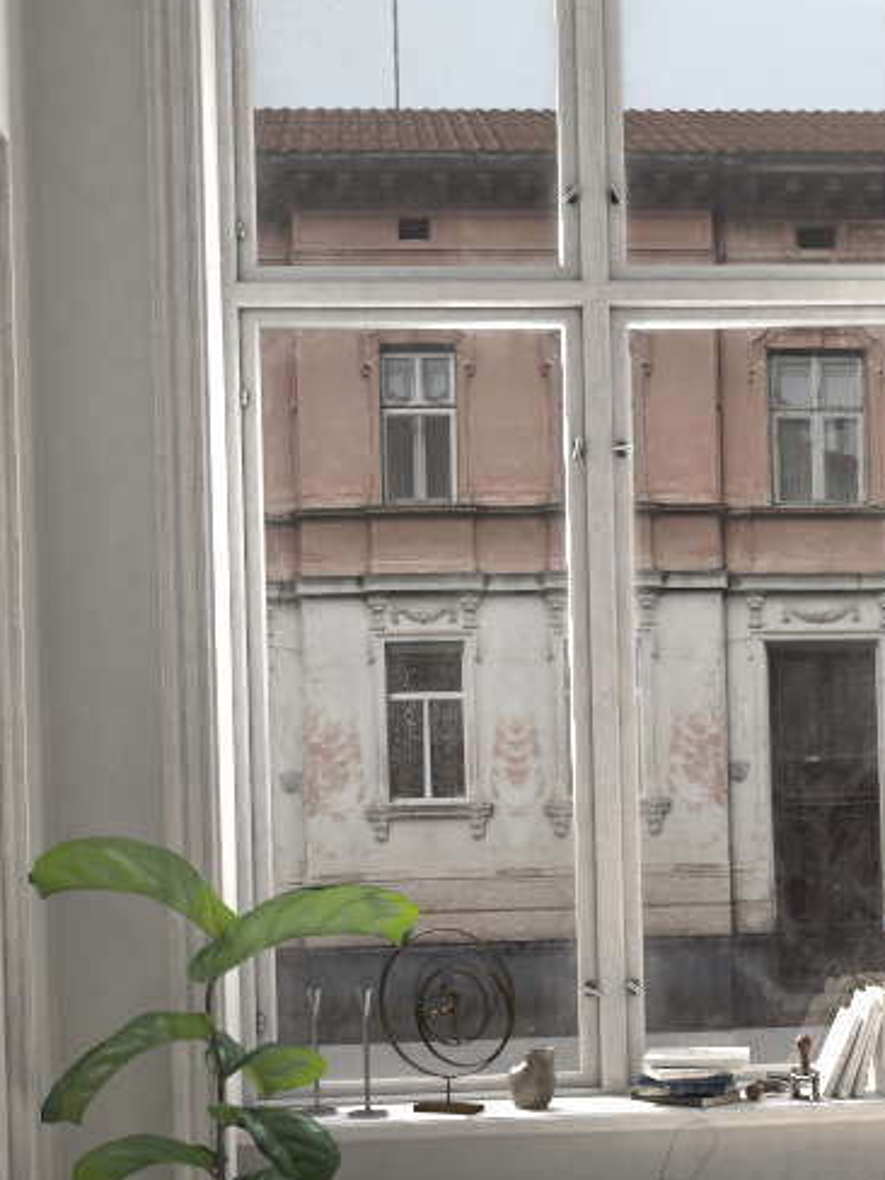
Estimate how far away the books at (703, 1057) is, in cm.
506.4
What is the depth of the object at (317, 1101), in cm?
499.6
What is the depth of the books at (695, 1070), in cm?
504.2
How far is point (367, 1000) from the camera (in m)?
4.90
